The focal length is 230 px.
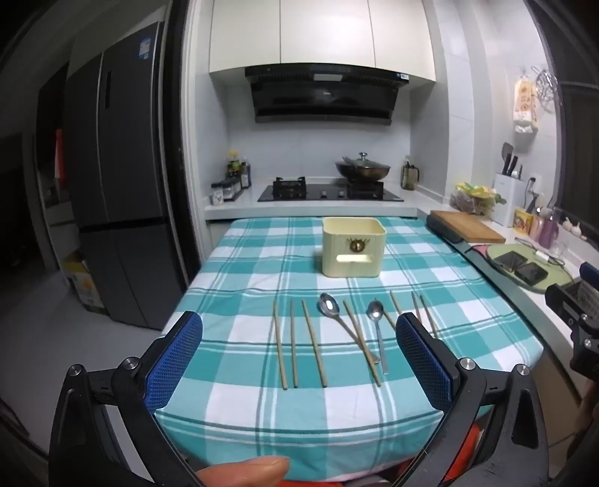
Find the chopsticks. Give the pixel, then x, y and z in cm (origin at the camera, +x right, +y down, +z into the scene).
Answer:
(314,343), at (3.1, 17.5, 40.1)

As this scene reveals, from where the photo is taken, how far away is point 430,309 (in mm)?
456

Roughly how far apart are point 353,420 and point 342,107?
1481mm

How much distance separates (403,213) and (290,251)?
0.62 m

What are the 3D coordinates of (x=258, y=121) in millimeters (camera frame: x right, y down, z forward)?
(-245, -811, 1306)

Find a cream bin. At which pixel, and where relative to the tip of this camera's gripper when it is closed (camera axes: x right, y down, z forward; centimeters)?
[352,247], offset (13.5, -3.8, 42.9)

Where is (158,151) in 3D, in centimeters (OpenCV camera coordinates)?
(-62.3, -43.7, 84.1)

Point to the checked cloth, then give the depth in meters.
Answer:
[261, 270], 0.644 meters

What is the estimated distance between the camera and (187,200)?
0.93m

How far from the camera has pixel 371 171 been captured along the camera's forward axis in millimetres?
1128

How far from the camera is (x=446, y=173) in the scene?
1.01 m

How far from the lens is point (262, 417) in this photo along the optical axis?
0.867 ft

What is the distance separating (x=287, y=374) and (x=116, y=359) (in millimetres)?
1442

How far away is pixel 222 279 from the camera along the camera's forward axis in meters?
0.60

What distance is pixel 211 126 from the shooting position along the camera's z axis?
1.05 m

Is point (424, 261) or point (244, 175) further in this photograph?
point (244, 175)

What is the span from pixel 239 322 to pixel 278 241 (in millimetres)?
408

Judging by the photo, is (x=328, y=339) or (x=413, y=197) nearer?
(x=328, y=339)

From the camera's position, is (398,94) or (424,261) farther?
(398,94)

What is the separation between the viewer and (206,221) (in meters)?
1.04
